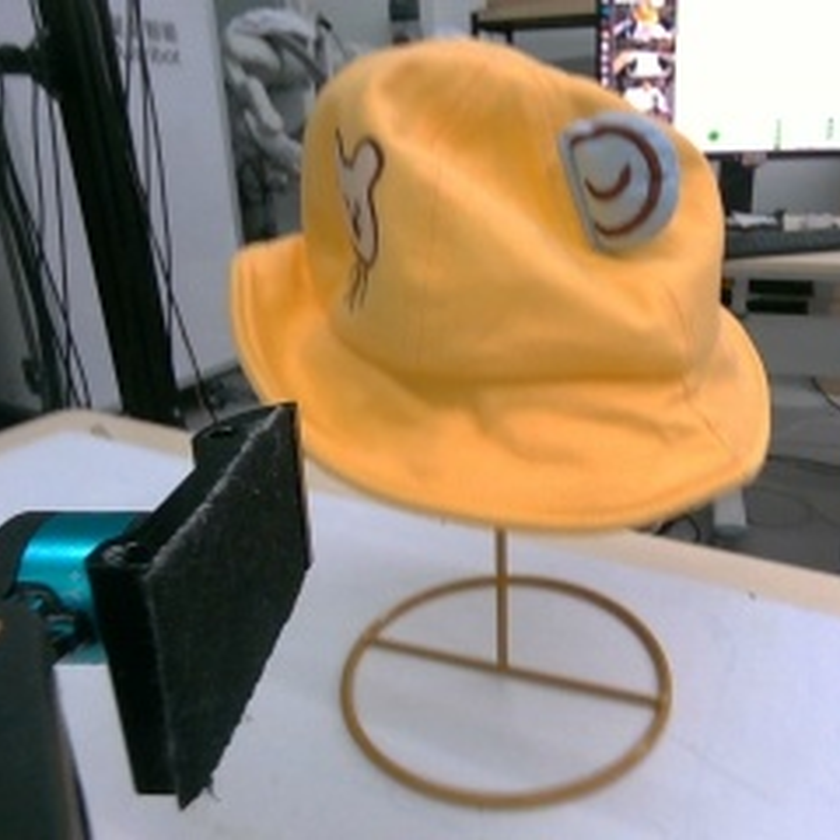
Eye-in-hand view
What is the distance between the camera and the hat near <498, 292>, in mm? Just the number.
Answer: 218
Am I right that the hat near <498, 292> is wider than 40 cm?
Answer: nope
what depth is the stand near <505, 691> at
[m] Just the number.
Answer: 0.363
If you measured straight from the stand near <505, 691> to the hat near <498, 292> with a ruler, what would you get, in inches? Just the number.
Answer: 8.7
